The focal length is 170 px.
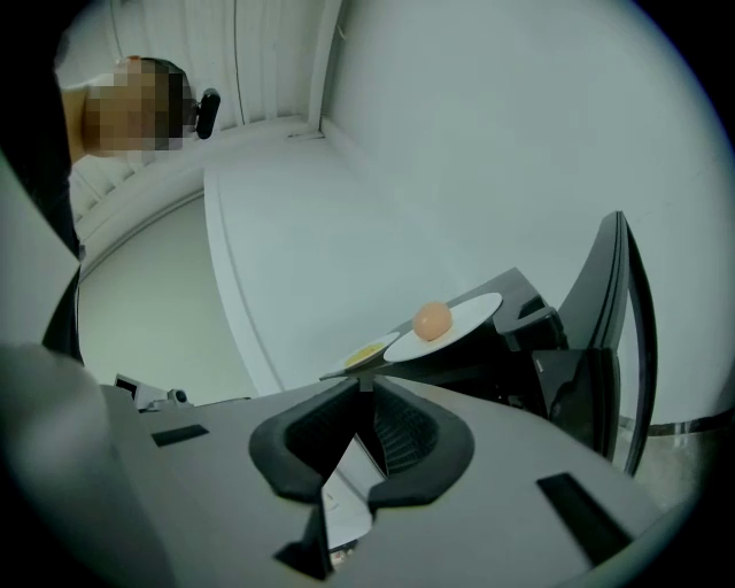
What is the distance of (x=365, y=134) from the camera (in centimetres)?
92.0

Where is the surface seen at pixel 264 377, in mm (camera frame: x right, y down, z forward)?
(-435, 358, 623)

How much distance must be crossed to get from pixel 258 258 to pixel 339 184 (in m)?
0.73

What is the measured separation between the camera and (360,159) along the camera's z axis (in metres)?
1.05

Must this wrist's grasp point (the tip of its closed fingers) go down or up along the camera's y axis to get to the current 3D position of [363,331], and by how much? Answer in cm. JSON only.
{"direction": "down", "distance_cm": 13.3}

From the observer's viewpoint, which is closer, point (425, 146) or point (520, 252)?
point (520, 252)

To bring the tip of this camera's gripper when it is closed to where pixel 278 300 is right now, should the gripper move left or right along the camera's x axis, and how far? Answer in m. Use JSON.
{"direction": "left", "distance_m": 0.410}

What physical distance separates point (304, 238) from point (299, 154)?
84.1cm

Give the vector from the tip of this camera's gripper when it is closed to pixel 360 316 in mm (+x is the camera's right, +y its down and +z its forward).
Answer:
(-33, 65, 718)

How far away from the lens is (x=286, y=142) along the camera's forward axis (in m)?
1.12

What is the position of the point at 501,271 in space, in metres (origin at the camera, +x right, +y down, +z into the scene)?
(0.590, -0.090, 0.661)

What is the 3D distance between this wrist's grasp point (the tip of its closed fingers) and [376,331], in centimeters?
72.6

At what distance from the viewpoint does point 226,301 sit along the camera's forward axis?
672 mm

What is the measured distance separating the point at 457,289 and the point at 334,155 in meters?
1.35

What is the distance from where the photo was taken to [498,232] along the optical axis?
1.976 feet

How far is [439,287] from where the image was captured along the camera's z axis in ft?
3.15

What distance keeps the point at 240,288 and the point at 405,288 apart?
836 mm

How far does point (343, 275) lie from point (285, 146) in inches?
49.92

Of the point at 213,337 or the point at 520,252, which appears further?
the point at 213,337

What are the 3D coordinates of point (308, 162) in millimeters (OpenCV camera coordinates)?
(-449, -968, 1085)

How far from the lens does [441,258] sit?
2.939 ft

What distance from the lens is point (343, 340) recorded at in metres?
0.77

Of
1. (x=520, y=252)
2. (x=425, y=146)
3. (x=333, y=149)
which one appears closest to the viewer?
(x=520, y=252)

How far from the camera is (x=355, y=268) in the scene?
89.8 centimetres

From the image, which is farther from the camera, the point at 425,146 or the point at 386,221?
the point at 386,221

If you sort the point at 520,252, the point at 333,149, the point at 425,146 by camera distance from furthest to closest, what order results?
the point at 333,149
the point at 425,146
the point at 520,252

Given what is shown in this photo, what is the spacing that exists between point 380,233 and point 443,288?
487mm
